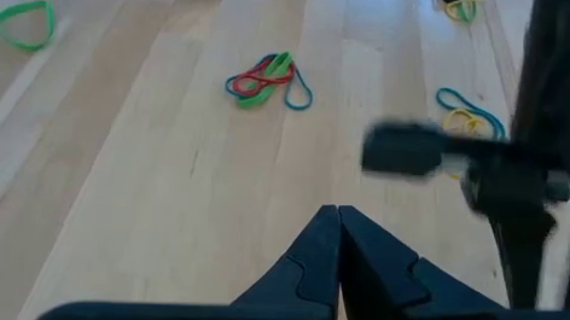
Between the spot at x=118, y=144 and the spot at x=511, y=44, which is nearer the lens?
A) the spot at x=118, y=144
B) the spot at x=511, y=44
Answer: A)
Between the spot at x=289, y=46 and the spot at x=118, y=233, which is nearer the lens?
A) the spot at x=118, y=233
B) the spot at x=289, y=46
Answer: A)
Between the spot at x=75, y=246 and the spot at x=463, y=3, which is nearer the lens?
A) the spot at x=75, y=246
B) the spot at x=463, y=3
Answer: A)
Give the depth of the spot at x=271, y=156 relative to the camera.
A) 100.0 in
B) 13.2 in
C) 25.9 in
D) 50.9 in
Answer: B)
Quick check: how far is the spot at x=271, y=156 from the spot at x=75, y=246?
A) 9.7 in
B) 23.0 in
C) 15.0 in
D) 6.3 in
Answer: D)
